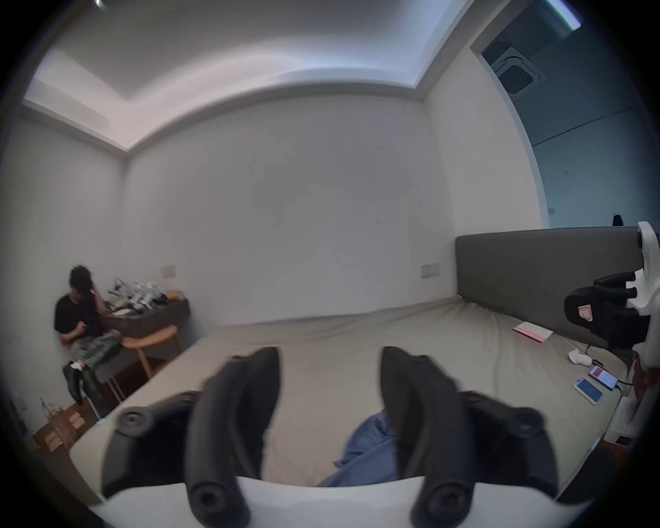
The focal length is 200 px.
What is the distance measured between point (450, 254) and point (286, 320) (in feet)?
4.63

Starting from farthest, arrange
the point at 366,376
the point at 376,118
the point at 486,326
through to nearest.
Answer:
the point at 376,118
the point at 486,326
the point at 366,376

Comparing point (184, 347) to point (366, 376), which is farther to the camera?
point (184, 347)

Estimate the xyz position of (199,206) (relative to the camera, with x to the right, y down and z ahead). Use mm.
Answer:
(-1063, -475, 1312)

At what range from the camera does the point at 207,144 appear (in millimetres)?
1270

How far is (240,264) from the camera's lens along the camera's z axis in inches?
53.70

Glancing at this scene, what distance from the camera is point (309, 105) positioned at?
129.0cm

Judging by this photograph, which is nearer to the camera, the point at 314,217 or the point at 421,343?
the point at 421,343

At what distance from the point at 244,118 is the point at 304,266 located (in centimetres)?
139.5

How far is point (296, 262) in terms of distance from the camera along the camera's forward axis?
138.1 cm

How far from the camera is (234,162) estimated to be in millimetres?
1301

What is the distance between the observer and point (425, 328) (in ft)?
3.31

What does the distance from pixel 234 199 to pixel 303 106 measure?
98.2cm

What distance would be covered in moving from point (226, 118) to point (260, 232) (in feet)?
3.81

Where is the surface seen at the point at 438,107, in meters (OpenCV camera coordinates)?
(0.943, -1.372, 1.160)

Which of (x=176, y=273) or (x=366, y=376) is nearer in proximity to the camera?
(x=366, y=376)

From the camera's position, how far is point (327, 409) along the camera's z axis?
1.722 ft

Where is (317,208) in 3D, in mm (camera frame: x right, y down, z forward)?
(-92, -402, 1362)

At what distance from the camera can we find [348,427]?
1.427 ft

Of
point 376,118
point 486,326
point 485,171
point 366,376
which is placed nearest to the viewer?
point 366,376

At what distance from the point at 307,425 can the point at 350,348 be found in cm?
51.6

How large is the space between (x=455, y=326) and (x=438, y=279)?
0.57 m

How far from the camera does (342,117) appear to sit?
1314 mm
